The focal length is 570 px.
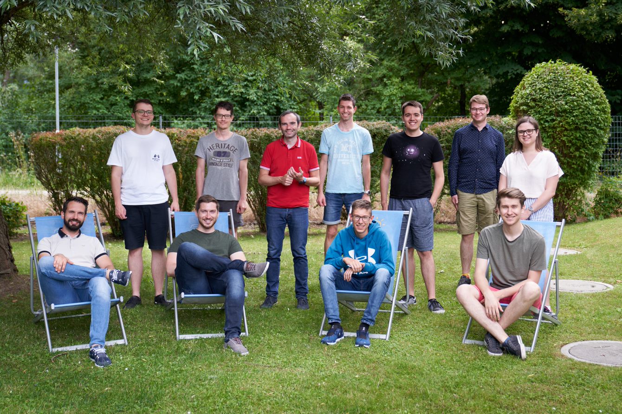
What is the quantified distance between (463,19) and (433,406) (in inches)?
123

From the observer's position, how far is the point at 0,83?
26.6m

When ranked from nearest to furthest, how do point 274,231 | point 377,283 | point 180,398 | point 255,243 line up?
point 180,398
point 377,283
point 274,231
point 255,243

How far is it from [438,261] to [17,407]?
19.0ft

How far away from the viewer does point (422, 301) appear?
5.86 m

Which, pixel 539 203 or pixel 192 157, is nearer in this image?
pixel 539 203

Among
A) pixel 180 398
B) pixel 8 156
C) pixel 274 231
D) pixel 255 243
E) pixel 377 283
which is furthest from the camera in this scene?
pixel 8 156

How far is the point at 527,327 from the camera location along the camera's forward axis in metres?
4.98

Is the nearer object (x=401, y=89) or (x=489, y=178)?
(x=489, y=178)

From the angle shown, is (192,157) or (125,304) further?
(192,157)

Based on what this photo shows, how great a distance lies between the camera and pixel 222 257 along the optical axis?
4801 mm

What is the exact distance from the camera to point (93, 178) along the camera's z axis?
384 inches

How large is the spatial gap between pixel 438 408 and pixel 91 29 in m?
6.63

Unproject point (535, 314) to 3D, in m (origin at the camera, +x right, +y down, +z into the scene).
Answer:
(1.83, 0.87, 4.65)

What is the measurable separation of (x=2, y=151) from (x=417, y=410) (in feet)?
65.3

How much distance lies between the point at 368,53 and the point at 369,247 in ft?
10.5

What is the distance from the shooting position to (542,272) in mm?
4922

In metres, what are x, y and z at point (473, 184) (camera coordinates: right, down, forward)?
(1.67, -0.23, 5.86)

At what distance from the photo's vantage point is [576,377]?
3.79 m

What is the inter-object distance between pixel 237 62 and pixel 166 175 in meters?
1.85

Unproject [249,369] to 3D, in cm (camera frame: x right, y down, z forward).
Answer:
(-44, 115, 401)

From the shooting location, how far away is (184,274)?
186 inches

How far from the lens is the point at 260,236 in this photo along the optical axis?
10438 millimetres
